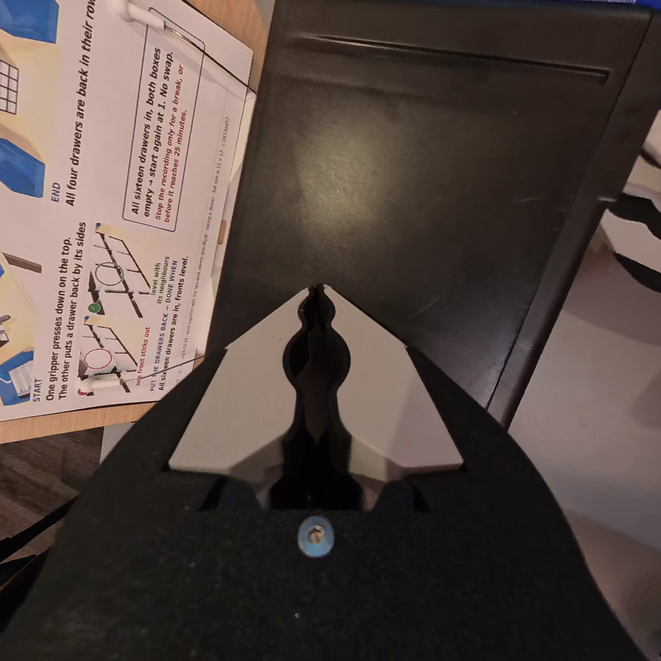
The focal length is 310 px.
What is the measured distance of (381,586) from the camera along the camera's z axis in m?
0.046

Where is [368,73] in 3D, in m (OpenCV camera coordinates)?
(0.017, -0.113, 0.132)

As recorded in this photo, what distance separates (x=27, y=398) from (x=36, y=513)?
2.058m

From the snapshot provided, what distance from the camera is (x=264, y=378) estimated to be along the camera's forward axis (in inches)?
3.38

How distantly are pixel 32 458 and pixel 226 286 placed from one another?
6.697 feet

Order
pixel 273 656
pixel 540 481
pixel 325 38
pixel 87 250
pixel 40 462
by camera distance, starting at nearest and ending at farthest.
pixel 273 656 → pixel 540 481 → pixel 325 38 → pixel 87 250 → pixel 40 462

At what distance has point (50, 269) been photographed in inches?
7.28

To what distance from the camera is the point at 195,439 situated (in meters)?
0.069

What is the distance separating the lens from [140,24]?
17.5 centimetres

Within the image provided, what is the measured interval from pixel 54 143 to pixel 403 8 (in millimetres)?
195

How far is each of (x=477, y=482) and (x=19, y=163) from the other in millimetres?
254

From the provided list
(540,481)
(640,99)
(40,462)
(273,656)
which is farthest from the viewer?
(40,462)

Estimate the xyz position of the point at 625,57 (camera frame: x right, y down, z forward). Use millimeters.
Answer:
(107, -100, 112)

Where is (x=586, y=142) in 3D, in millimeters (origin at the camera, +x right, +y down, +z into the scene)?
(98, -72, 119)

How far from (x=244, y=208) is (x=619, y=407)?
1.325ft

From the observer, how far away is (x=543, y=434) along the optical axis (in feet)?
1.128

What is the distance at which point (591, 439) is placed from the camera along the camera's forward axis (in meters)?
0.334

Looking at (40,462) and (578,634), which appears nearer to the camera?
(578,634)

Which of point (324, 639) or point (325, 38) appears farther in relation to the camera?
point (325, 38)

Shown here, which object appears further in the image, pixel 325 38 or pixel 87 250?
pixel 87 250

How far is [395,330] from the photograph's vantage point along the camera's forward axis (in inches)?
5.76

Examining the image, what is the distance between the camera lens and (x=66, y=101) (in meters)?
0.165

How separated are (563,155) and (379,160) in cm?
7.2
